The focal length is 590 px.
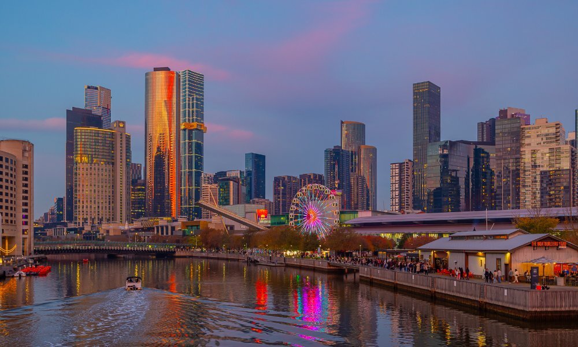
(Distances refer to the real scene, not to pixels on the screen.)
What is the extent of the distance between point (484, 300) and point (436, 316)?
17.5ft

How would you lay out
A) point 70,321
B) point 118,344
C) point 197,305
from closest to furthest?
point 118,344
point 70,321
point 197,305

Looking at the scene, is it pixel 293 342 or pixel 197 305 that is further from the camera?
pixel 197 305

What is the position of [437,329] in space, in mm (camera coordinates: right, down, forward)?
(13761, 14459, 54562)

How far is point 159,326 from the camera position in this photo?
176 ft

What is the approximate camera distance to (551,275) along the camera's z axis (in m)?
65.5

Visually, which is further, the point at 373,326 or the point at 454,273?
the point at 454,273

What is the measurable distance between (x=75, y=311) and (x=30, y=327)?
946cm

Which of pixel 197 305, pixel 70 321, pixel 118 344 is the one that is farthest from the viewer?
pixel 197 305

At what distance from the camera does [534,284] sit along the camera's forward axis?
56.8m

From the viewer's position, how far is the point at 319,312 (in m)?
64.8

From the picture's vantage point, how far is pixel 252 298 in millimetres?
78188

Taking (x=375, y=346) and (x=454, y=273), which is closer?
(x=375, y=346)

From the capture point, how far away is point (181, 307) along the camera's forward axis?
218 ft

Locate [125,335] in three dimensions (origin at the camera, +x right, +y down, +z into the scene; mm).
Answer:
(-13886, 13690, 49812)

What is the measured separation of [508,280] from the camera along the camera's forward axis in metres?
66.5

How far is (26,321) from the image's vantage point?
57281 millimetres

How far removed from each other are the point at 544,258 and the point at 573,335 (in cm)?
1516

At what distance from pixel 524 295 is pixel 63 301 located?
54161 mm

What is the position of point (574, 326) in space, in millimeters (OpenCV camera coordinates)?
(25603, 13695, 52656)

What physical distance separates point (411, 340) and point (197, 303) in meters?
29.3

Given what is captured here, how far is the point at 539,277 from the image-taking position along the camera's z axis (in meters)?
62.6

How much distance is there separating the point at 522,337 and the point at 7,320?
48381 millimetres
